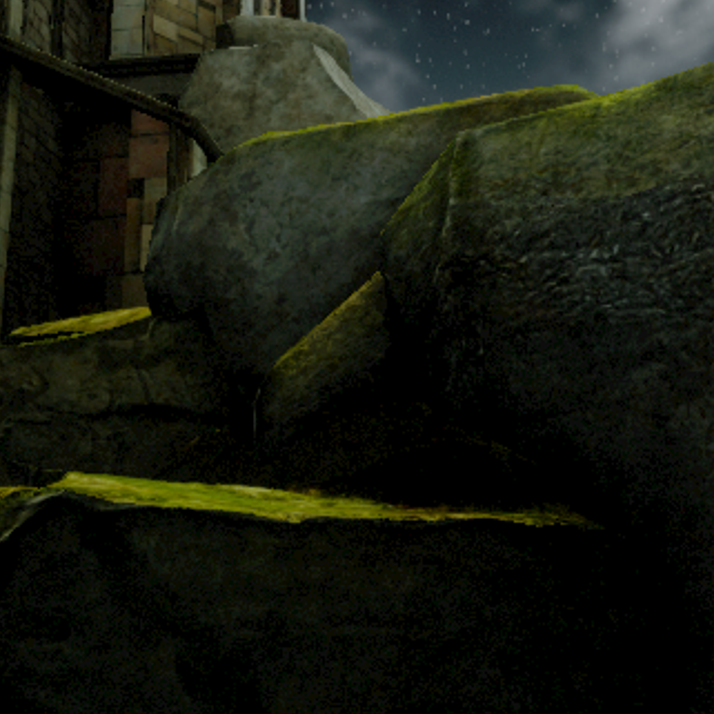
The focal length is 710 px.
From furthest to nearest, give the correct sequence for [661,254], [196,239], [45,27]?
[45,27] → [196,239] → [661,254]

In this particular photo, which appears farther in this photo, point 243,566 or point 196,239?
point 196,239

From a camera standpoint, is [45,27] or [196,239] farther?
[45,27]

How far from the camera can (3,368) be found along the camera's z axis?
4.82m

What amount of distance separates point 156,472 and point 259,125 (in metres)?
9.44

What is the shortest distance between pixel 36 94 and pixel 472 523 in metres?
14.3

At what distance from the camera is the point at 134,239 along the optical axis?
34.7 ft

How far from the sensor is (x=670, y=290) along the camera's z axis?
2693mm

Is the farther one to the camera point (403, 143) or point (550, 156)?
point (403, 143)

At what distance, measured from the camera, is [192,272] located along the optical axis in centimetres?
548

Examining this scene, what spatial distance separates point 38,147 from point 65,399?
10.5 m

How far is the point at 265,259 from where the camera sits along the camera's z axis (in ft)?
17.2

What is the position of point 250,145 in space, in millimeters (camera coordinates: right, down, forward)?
(-732, -1540, 5666)

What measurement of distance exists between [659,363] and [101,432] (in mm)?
3539

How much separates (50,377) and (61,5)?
42.2ft

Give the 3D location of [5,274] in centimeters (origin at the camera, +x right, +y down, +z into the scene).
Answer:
(-490, -110, 1141)

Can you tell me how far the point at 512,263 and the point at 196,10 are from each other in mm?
15387

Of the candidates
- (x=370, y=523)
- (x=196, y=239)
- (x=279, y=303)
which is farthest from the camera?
(x=196, y=239)

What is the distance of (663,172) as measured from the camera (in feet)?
9.19

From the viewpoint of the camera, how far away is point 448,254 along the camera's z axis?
3063 mm

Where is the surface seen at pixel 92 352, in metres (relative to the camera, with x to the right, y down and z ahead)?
(-1.66, 0.00, 5.02)

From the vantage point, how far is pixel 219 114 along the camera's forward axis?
1337 cm

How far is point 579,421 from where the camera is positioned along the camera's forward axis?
281 centimetres
